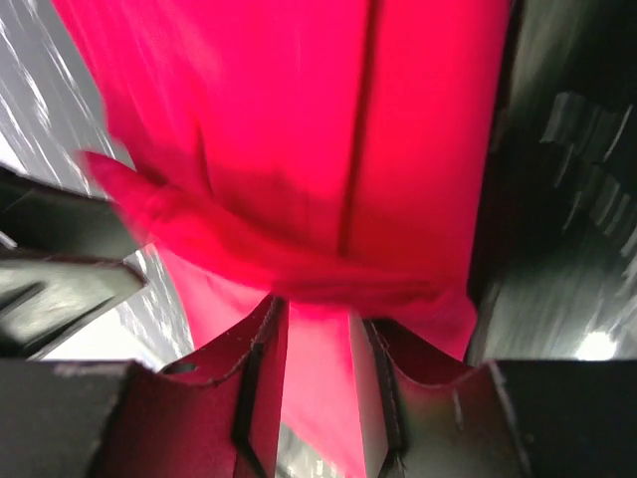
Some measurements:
The spot at pixel (460, 323) is at a depth of 4.8 inches.
The spot at pixel (238, 302) is at a depth of 8.4 inches.
The spot at pixel (436, 168) is at a depth of 3.8 inches.
The spot at pixel (233, 104) is at a depth of 5.1 inches.
The spot at pixel (543, 209) is at a depth of 3.6 inches.
The spot at pixel (528, 436) is at a depth of 1.2 inches.
